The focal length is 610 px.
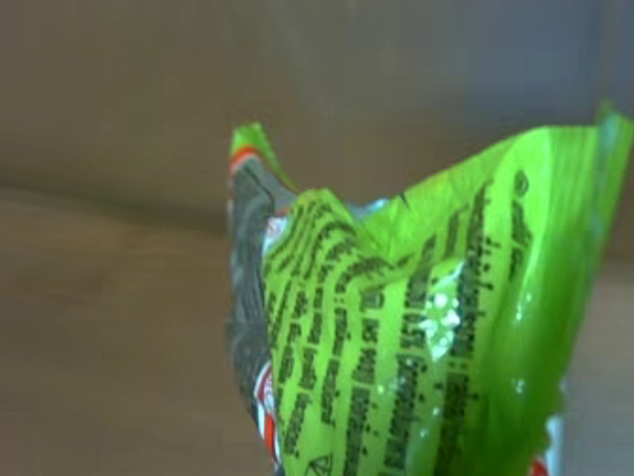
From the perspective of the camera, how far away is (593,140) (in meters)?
0.069

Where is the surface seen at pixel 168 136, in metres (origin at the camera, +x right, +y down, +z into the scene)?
(-0.106, -0.072, 0.447)

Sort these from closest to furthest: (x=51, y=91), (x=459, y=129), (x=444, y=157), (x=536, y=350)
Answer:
(x=536, y=350)
(x=459, y=129)
(x=444, y=157)
(x=51, y=91)

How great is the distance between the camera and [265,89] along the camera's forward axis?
361 millimetres

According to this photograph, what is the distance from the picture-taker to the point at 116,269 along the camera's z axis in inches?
21.05

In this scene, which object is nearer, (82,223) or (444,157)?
(444,157)

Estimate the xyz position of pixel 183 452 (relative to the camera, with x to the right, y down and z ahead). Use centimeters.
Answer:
(-9.3, 15.1, 42.8)

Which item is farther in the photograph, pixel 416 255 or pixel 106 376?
pixel 106 376

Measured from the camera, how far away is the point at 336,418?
0.068 metres

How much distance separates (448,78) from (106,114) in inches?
10.00

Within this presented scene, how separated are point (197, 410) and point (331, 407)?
0.395 meters

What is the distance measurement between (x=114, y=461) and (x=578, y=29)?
40.5cm

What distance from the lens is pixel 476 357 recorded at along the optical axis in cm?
6.6

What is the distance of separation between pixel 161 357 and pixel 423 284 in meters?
0.433

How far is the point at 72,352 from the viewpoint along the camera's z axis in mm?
507

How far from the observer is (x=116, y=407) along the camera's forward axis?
46.6 centimetres

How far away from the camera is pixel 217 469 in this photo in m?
0.412

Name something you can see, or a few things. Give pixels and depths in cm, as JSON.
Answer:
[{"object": "bag", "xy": [429, 382], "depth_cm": 6.6}]
